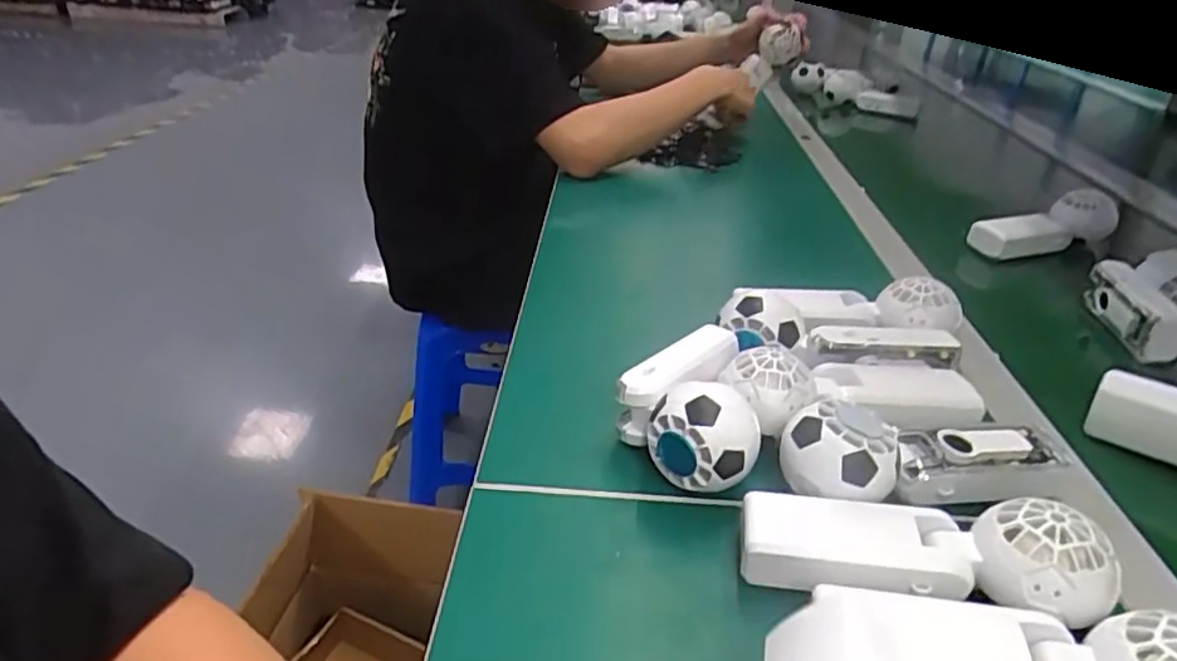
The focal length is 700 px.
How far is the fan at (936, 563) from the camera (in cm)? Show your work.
Endpoints: (742, 520), (1122, 573)
True size: about 19.0 cm
Apparent size = sqrt((1122 - 742)^2 + (573 - 520)^2) = 384 px
Depth = focal length * true size / apparent size = 700 * 19.0 / 384 = 34.6 cm
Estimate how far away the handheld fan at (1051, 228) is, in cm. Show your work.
Endpoints: (966, 244), (1118, 208)
True size: about 17.0 cm
Apparent size = sqrt((1118 - 966)^2 + (244 - 208)^2) = 156 px
Depth = focal length * true size / apparent size = 700 * 17.0 / 156 = 76.3 cm
